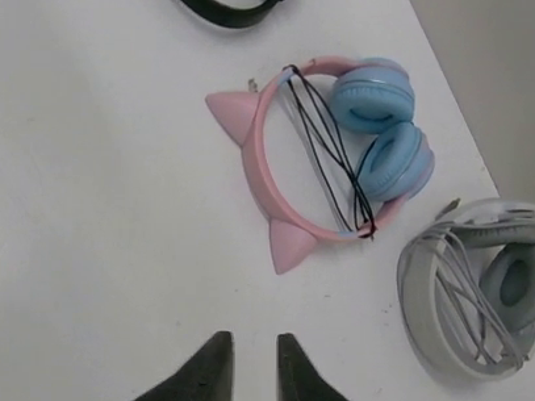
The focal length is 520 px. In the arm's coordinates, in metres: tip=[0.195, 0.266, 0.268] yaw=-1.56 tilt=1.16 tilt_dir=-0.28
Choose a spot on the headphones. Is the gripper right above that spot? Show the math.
Headphones: at (371, 100)
Going straight down, the gripper lands at: (64, 363)
Gap right in the image ~ 0.246 m
Gap up in the image ~ 0.252 m
Image right, in the arm's axes = (cos(yaw), sin(yaw)) = (cos(-1.56), sin(-1.56)) = (0.011, -1.000)
Image up, in the arm's axes = (-sin(yaw), cos(yaw)) = (1.000, 0.011)
Move = gap right * image right + gap up * image up = 0.246 * (0.011, -1.000) + 0.252 * (1.000, 0.011) = (0.255, -0.243) m
Target = tip + move = (0.195, 0.266) + (0.255, -0.243) = (0.450, 0.023) m
Distance to move = sqrt(0.255**2 + (-0.243)**2) = 0.352 m
Lined up (within 0.02 m)? 0.352 >= 0.02, so no
